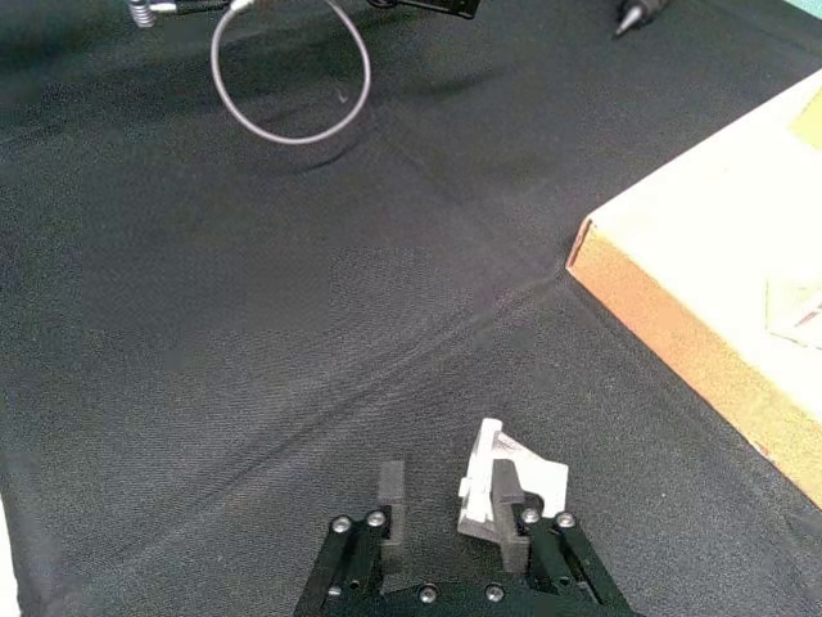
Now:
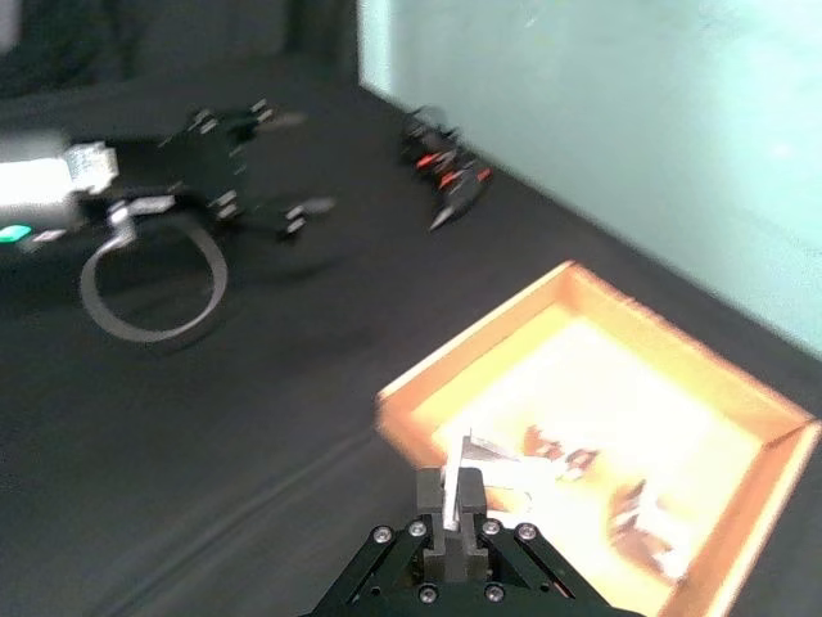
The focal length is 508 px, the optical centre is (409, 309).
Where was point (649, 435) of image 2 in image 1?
out of view
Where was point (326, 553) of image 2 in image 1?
[509, 409]
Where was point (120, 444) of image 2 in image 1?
[260, 266]
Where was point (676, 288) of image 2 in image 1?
out of view
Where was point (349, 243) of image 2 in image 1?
[511, 50]
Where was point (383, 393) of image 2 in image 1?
[587, 222]
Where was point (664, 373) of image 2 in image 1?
out of view
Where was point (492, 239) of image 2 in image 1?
[697, 50]
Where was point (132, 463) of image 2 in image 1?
[276, 288]
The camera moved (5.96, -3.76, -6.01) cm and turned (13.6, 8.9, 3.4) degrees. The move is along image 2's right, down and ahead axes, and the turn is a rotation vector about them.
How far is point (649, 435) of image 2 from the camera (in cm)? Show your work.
Same point in image 1: out of view, so can't triangulate
Depth by eye: about 34.9 cm
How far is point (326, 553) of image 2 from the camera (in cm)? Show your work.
Same point in image 1: (509, 409)
Lens distortion: small
Without the rotation = (509, 409) rotated by (-13.6, -8.9, -3.4) degrees = (443, 535)
Shift in x = 443 - 326 = 117 px
Pixels from centre = 443 - 409 = 34 px
Depth = (focal length * move right - pixels from centre * move ahead) / shift = (508 * 5.96 - 34 * (-6.01)) / 117 = (3027.68 - (-204.34)) / 117 = 3232.02 / 117 = 27.6 cm
